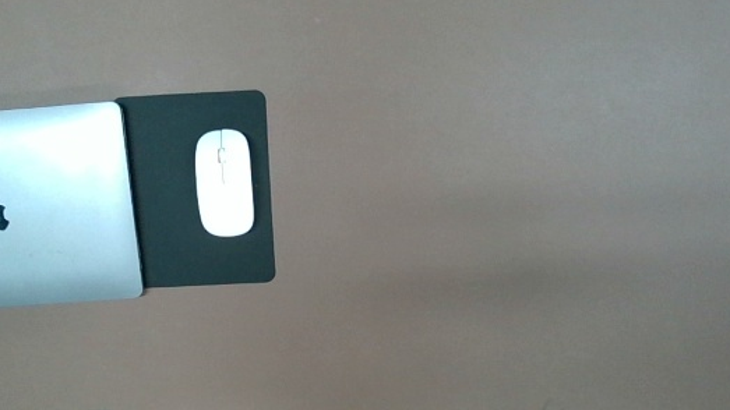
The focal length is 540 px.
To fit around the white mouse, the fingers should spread 57 millimeters.
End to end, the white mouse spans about 113 millimeters.
